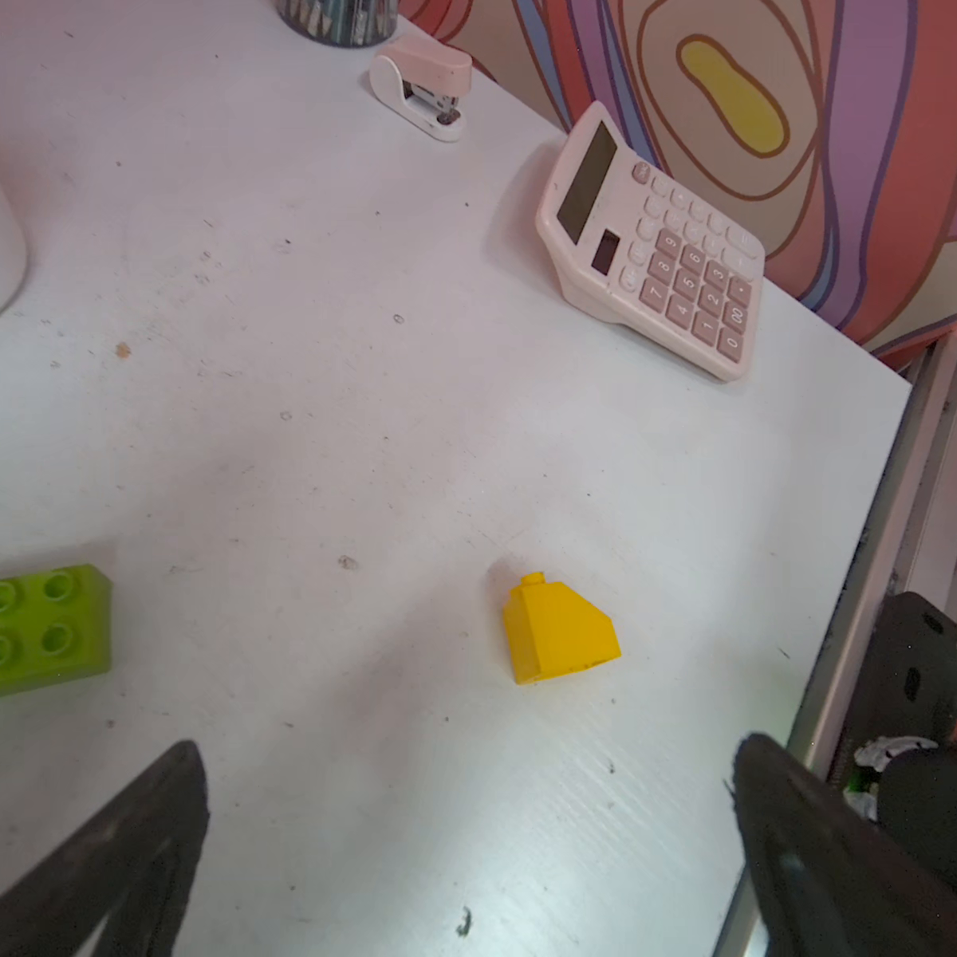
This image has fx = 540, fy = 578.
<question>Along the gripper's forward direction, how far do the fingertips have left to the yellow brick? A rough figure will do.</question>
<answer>8 centimeters</answer>
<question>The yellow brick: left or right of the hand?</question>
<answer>right</answer>
